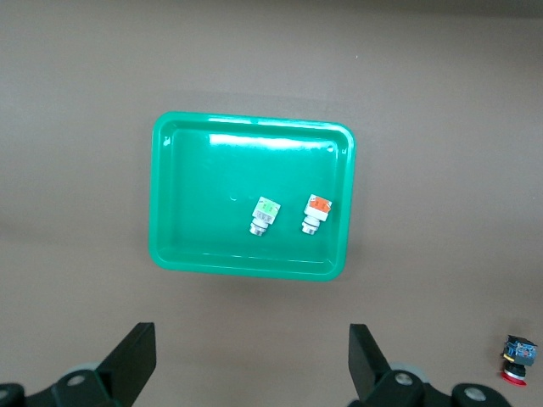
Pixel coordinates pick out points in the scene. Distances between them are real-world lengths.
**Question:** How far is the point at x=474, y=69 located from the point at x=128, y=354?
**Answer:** Estimated: 64.0cm.

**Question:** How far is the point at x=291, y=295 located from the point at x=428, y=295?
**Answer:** Estimated: 24.4cm.

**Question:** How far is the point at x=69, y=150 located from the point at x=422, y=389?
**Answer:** Estimated: 63.7cm.

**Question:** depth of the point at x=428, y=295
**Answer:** Its depth is about 58.3cm.

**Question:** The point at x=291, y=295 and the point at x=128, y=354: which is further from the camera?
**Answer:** The point at x=291, y=295, it's more distant.

